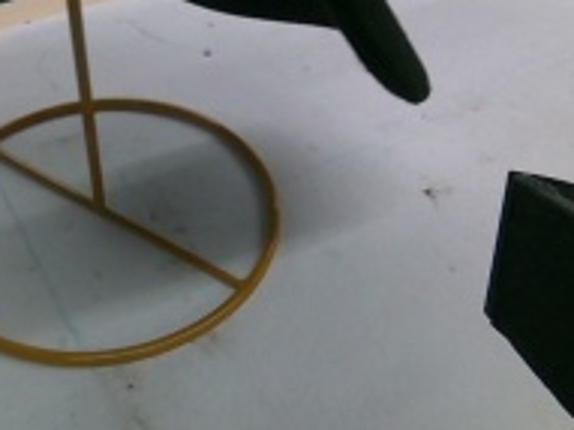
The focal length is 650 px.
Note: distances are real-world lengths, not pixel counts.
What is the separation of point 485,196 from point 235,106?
13.0cm

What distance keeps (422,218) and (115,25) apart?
229mm

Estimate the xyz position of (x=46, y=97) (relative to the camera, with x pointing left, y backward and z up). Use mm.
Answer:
(133, -344, 65)

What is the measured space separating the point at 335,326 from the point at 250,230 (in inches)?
2.25

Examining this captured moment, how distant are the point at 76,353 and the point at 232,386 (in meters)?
0.058

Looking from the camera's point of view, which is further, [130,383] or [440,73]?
[440,73]

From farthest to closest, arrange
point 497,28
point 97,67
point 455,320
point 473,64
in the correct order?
point 497,28 → point 473,64 → point 97,67 → point 455,320

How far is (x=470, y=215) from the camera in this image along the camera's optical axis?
12.08 inches

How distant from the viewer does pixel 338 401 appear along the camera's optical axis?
0.776 feet

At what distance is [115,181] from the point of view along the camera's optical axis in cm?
30.2

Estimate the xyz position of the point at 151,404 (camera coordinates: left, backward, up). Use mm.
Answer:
(47, -227, -66)

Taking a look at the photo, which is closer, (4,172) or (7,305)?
(7,305)

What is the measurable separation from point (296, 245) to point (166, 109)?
10.9 centimetres

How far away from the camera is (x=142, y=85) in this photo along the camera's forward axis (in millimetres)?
358

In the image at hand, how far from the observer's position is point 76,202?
29.0cm

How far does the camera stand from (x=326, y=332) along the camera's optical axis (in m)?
0.256

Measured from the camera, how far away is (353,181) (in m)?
0.316

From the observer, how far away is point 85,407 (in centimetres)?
22.2

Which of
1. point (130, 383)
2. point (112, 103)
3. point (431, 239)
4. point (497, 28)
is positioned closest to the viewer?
point (130, 383)

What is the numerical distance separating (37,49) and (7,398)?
0.235 meters

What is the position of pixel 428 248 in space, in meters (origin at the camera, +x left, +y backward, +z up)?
(-0.057, -0.291, -0.013)

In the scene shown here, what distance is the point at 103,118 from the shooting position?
0.335m

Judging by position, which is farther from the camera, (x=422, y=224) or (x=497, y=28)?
(x=497, y=28)
